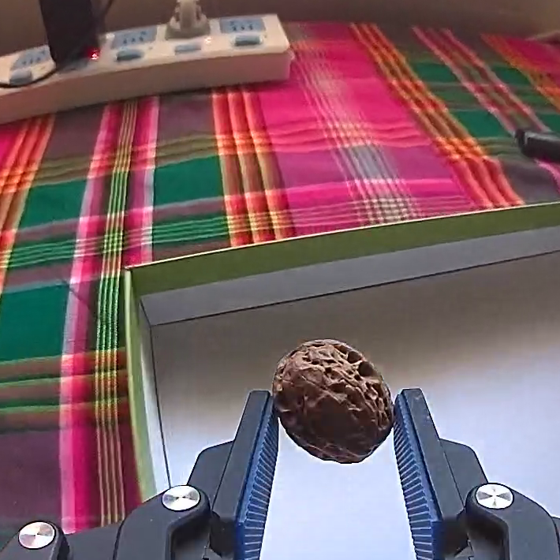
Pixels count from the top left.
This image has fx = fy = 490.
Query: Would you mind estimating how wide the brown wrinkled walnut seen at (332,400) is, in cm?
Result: 3.0
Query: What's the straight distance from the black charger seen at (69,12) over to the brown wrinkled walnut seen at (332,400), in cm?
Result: 30.8
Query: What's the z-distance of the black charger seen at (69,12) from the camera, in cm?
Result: 25.1
